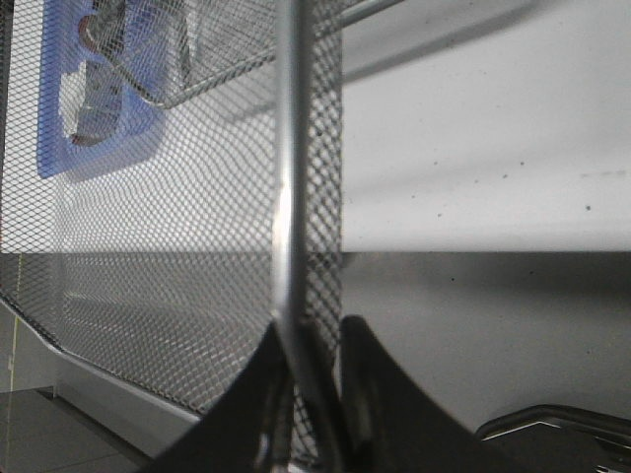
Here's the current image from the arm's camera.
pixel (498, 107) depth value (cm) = 19.6
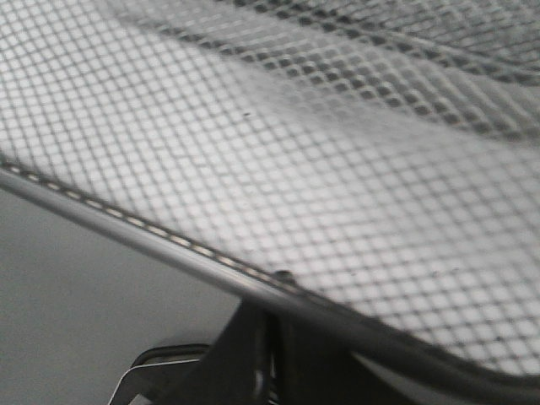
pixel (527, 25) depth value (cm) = 16.9
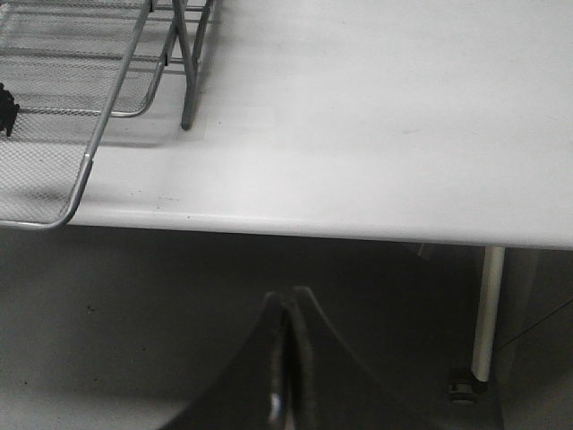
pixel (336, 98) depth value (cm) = 51.1
